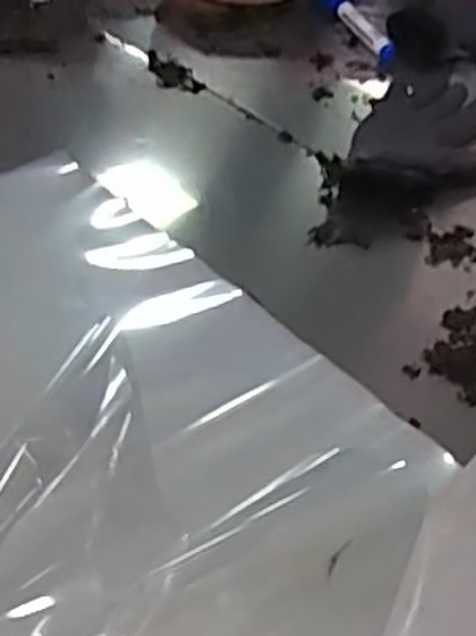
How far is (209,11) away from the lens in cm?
95.1

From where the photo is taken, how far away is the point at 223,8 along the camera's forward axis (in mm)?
951

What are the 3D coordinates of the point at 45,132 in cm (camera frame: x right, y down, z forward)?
(-15.7, -14.9, 76.0)

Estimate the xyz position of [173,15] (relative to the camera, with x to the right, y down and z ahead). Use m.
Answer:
(-0.066, -0.295, 0.949)

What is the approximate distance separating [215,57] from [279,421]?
0.469m

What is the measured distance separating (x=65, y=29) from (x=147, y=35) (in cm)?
7.9

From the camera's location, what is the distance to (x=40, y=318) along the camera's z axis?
23.58 inches

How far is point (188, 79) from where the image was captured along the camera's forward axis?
2.861ft

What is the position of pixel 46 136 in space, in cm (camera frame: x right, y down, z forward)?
(-15.5, -14.3, 75.2)

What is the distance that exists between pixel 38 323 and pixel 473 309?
12.19 inches

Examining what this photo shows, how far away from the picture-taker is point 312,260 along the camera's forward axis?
0.707 meters

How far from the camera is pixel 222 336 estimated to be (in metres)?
0.614

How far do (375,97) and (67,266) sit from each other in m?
0.378

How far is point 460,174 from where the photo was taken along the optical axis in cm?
78.3

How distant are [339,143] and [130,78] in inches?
7.96

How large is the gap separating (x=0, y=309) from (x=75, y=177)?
14.2 centimetres

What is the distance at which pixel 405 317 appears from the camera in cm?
65.0

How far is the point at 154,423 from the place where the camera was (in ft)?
1.758
